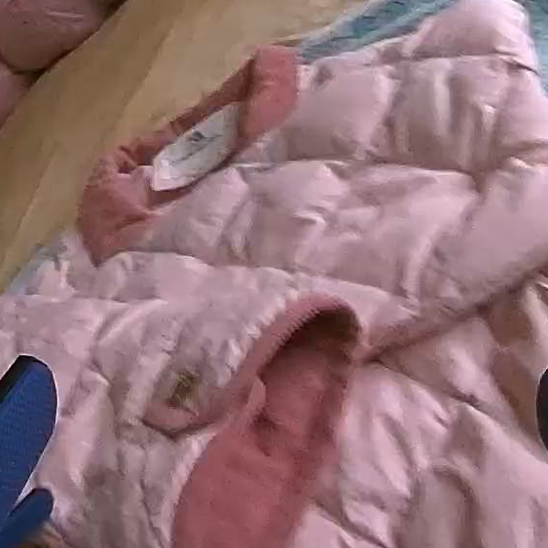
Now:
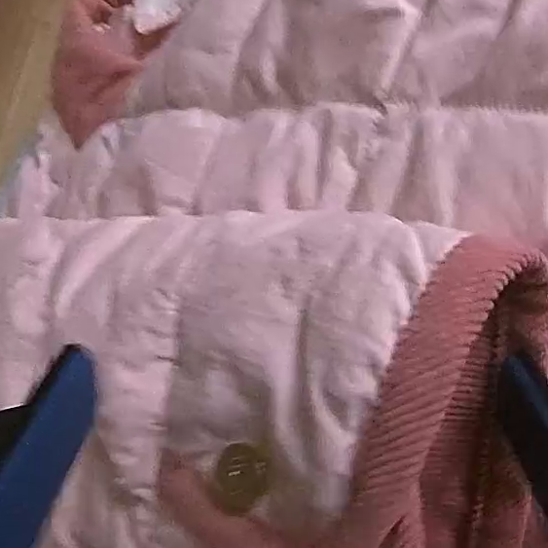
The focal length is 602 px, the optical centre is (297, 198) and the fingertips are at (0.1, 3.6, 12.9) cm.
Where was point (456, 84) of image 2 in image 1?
[333, 266]
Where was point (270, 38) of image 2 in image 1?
[242, 223]
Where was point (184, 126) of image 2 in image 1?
[181, 265]
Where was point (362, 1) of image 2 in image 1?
[296, 212]
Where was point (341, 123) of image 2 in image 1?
[271, 278]
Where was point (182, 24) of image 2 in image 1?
[187, 195]
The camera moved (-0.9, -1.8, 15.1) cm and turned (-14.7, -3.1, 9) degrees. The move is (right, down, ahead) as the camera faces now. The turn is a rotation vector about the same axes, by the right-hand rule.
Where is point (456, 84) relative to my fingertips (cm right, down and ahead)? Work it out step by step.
Match in image 1: (333, 266)
Lens distortion: small
Without the rotation = (333, 266) rotated by (14.7, 3.1, -9) degrees = (364, 102)
Parallax in x = 364 − 456 = -92 px
Pixels from centre = 364 − 297 = 67 px
Depth = (focal length × move right − pixels from centre × move ahead) / parallax = (602 × (-0.9) − 67 × 15.1) / (-92) = (-541.8 − 1011.7) / (-92) = -1553.5 / (-92) = 16.9 cm
Right of the camera ≈ 4.6 cm
Down from the camera ≈ -3.3 cm
Offset = (right, down, depth) − fingertips = (4.6, -3.3, 16.9) − (0.1, 3.6, 12.9) = (4.5, -6.9, 4.0) cm
If I closed now, would that point be between the fingertips? no
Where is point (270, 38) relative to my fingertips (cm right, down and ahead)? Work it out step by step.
Match in image 1: (242, 223)
Lens distortion: too large to triangulate
Depth ≈ 22.1 cm
Right of the camera = (x − centre x) × depth / focal length = (270 − 297) × 22.1 / 602 = -1.0 cm
Down from the camera = (y − centre y) × depth / focal length = (38 − 198) × 22.1 / 602 = -5.9 cm
Offset = (right, down, depth) − fingertips = (-1.0, -5.9, 22.1) − (0.1, 3.6, 12.9) = (-1.1, -9.5, 9.2) cm
If I closed now, would that point be between the fingertips? no
